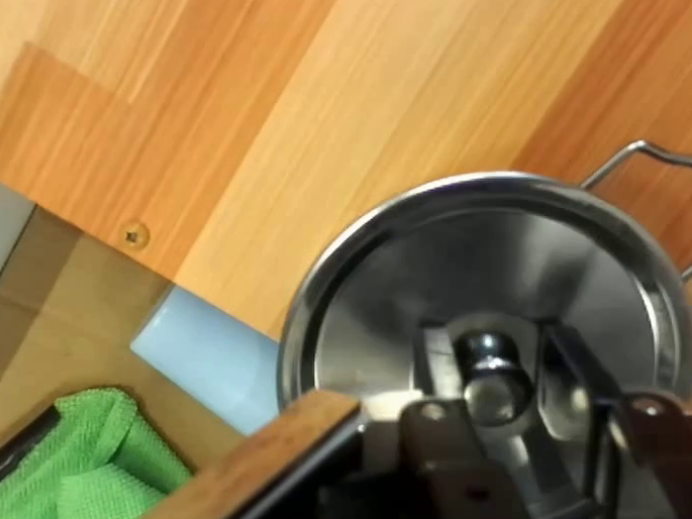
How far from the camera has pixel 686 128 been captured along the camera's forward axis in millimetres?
189

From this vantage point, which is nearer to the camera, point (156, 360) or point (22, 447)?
point (156, 360)

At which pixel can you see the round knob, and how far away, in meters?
[497,399], 0.162 meters

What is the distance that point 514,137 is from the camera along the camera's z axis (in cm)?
19.2

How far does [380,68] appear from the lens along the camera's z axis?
189 mm

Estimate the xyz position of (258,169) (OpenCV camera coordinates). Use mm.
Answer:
(-23, -24, 197)

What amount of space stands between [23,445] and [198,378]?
8.5 cm

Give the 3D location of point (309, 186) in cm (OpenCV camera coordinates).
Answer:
(-0.9, -1.9, 19.7)

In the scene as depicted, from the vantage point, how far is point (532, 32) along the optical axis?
0.18 metres

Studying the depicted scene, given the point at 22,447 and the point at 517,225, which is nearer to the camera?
the point at 517,225

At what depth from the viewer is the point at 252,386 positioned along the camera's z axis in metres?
0.28

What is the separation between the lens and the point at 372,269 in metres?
0.18

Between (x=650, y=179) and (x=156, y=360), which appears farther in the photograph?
(x=156, y=360)

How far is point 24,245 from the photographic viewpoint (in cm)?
29.1

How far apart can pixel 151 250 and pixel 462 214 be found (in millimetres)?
86

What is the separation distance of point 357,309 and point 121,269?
0.489 feet

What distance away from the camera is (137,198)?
0.20 m

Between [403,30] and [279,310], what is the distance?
8.0 centimetres
